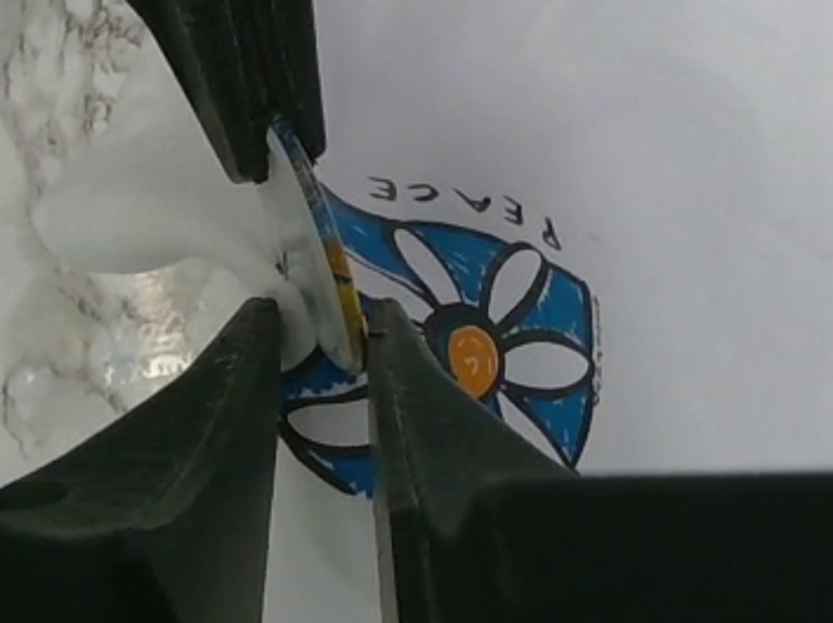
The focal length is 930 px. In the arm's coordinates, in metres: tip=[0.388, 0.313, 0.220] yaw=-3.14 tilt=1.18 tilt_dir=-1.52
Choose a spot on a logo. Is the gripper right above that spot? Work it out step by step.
Logo: pixel (503, 315)
Where the gripper would land: (322, 323)
Error right in the picture ≈ 0.030 m
Error up in the picture ≈ 0.010 m
Picture right, in the arm's axes = (cos(yaw), sin(yaw)) = (cos(-3.14), sin(-3.14)) = (-1.000, -0.002)
Picture up, in the arm's axes = (-sin(yaw), cos(yaw)) = (0.002, -1.000)
Move = error right × picture right + error up × picture up = 0.030 × (-1.000, -0.002) + 0.010 × (0.002, -1.000) = (-0.030, -0.010) m
New position = tip + move = (0.388, 0.313) + (-0.030, -0.010) = (0.358, 0.303) m
Length of the move = √((-0.030)² + (-0.010)²) = 0.032 m
Lined up (within 0.02 m)? 0.032 ≥ 0.02, so no
